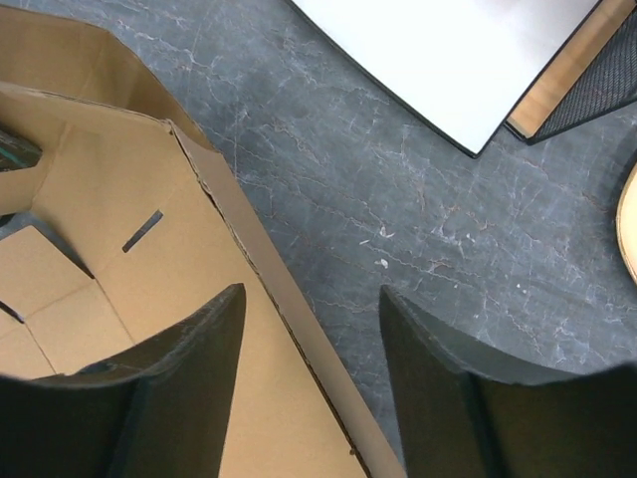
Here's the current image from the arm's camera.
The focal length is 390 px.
* **the white tray near (448,51) depth value:** 29 centimeters
* **nearest pick (the spot at (72,194), the spot at (585,364)):** The spot at (72,194)
* **range to the spot at (93,263):** 28 centimeters
* **the spot at (339,49) camera depth:** 28 centimeters
* **foreground pick, the spot at (566,212) vs the spot at (70,281):** The spot at (70,281)
